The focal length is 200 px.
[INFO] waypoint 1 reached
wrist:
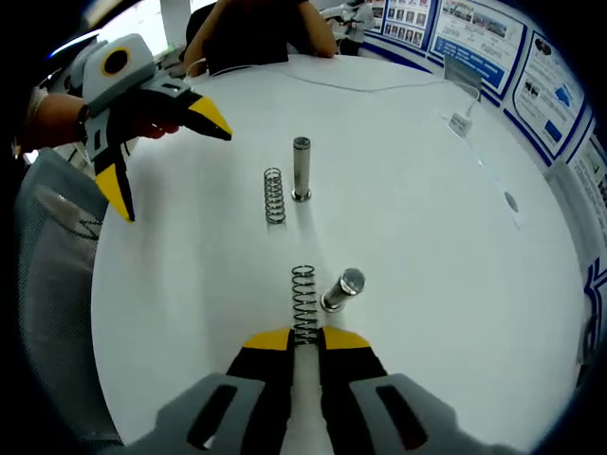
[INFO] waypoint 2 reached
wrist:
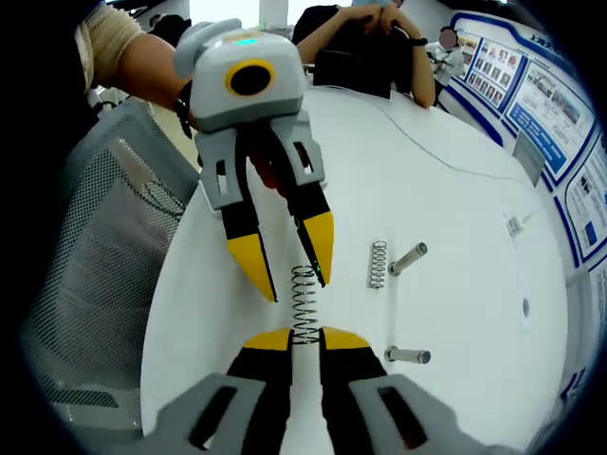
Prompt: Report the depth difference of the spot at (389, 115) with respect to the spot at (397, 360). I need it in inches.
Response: 9.1

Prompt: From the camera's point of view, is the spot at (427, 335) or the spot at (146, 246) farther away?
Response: spot at (146, 246)

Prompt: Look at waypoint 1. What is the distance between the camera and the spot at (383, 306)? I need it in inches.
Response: 5.1

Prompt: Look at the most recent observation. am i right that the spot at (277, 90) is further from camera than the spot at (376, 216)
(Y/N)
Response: N

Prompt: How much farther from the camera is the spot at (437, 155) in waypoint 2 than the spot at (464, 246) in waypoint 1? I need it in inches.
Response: 7.0

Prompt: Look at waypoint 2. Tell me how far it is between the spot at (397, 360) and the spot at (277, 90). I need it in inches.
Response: 9.7

